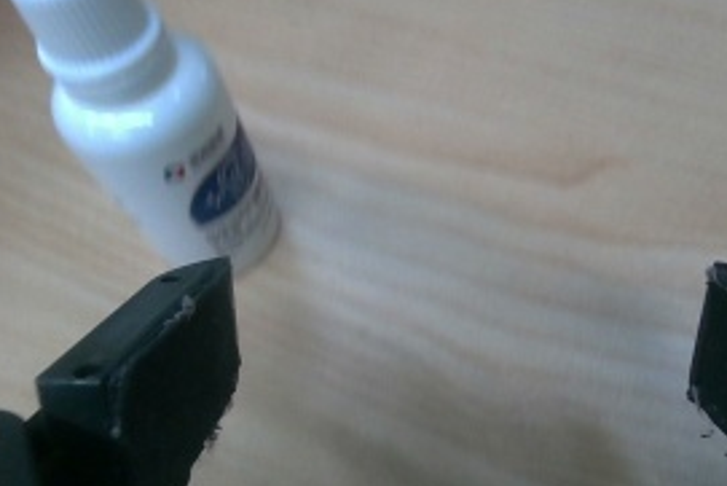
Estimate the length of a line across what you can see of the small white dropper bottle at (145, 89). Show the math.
Real size ≈ 2.9 cm
Edges: (73, 152), (199, 44)
Apparent size = sqrt((199 - 73)^2 + (152 - 44)^2) = 166 px
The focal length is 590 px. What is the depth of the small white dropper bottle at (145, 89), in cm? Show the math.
Depth = focal length * real size / apparent size = 590 * 2.9 / 166 = 10.3 cm
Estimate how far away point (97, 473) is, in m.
0.064
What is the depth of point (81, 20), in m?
0.083
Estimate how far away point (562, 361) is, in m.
0.128
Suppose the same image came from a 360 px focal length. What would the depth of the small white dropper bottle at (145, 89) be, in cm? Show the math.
Depth = focal length * real size / apparent size = 360 * 2.9 / 166 = 6.3 cm
